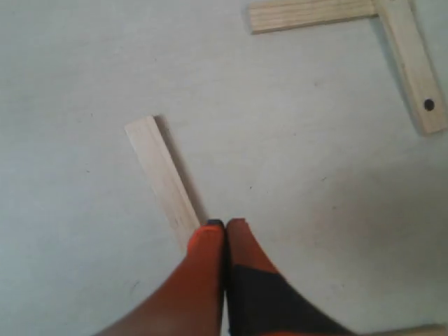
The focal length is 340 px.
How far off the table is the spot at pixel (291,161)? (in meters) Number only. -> 0.000
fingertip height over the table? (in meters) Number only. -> 0.083
